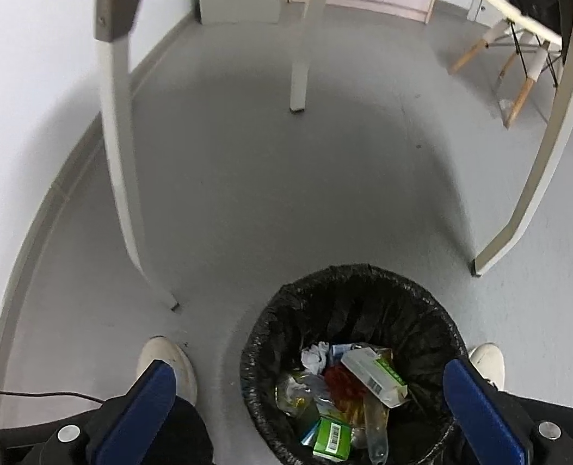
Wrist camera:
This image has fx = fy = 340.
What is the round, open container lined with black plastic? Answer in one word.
Bin
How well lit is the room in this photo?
Bright and evenly lit
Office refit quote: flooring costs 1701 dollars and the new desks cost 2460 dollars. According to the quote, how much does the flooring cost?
The flooring costs 1701 dollars.
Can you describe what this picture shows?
A gripper's view looks down at a black-lined bin holding assorted rubbish on a grey floor, with white furniture legs around it and a pair of light-coloured shoes on either side.
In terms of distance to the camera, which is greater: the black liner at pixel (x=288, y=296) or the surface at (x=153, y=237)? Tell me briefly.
The farther one is the surface at (x=153, y=237).
